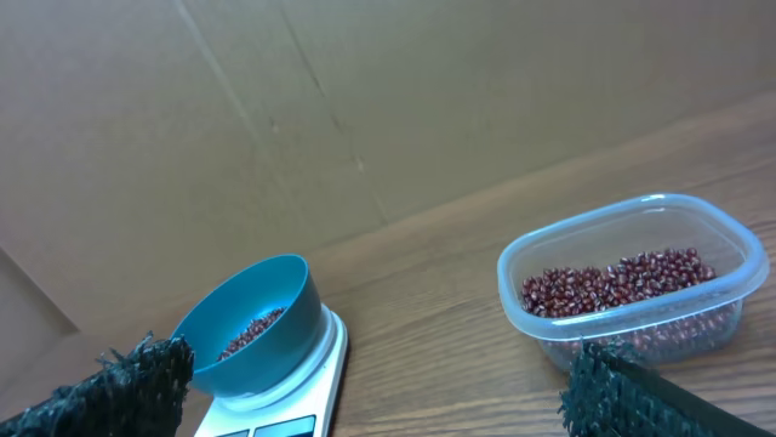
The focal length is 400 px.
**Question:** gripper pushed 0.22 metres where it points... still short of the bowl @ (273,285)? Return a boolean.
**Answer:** true

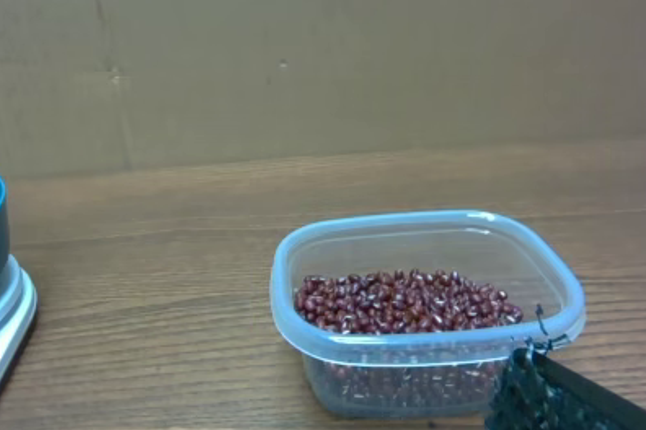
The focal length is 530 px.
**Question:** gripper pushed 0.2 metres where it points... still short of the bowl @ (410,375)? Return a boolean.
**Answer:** false

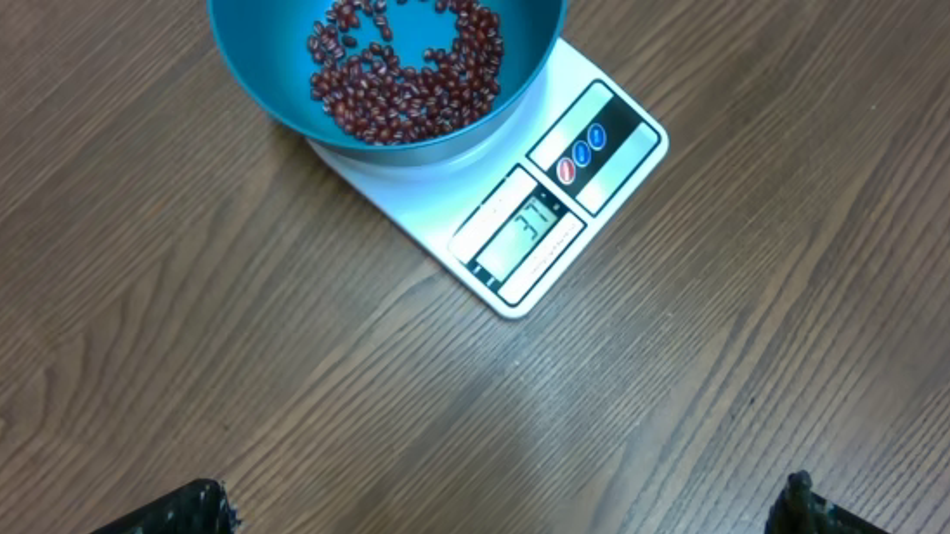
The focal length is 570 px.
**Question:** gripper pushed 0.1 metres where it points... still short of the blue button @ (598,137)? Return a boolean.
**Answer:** true

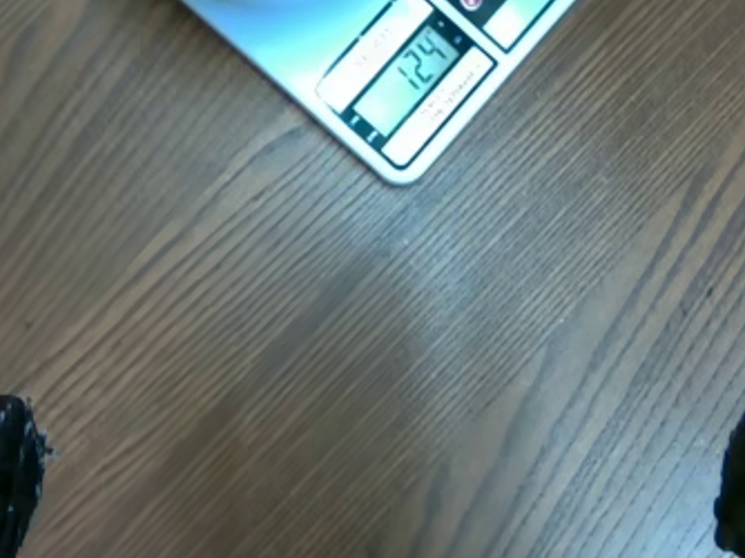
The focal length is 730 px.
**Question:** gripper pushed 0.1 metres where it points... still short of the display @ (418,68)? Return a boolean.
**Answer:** true

